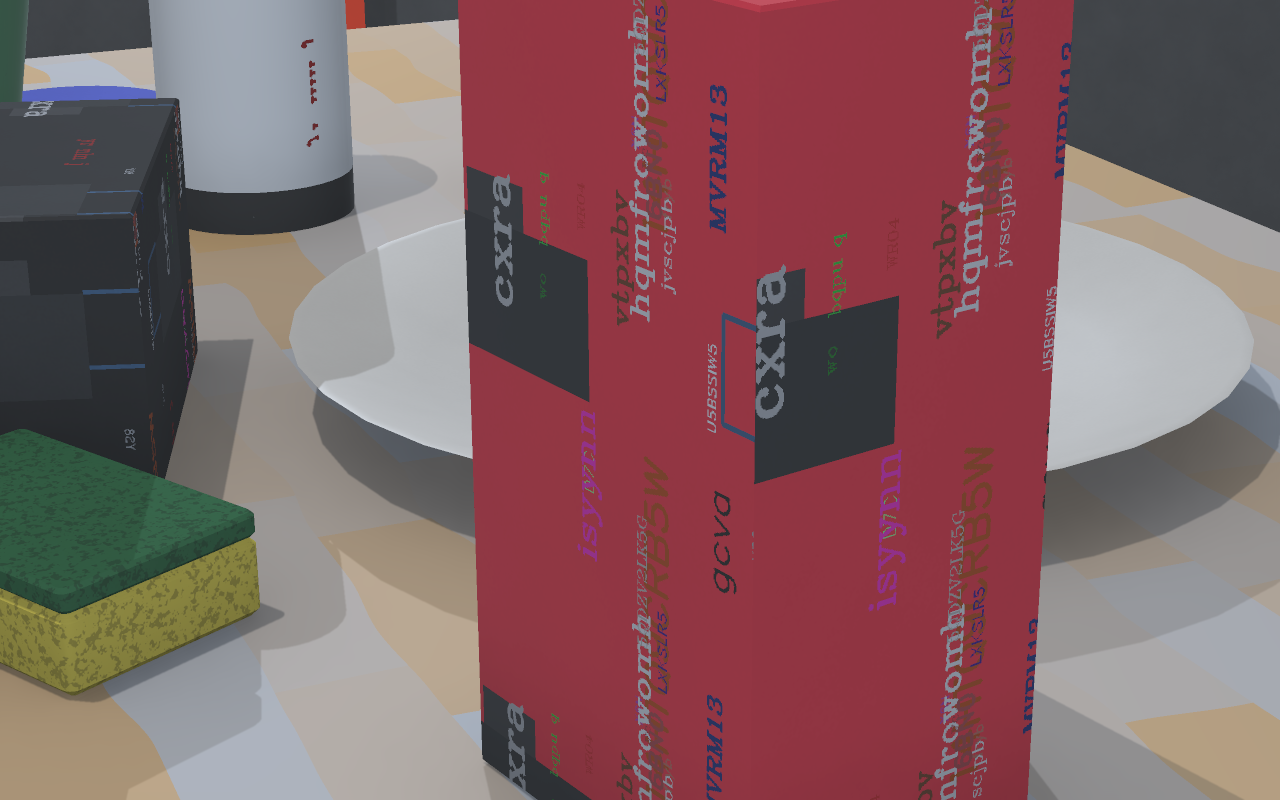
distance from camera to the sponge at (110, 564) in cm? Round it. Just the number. 51
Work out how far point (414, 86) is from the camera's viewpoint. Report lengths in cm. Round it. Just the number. 104
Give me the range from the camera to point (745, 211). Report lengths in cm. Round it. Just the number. 37
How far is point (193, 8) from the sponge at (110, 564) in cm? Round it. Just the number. 34
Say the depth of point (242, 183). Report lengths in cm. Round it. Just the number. 83
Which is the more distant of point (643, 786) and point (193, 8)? point (193, 8)
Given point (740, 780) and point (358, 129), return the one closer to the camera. point (740, 780)
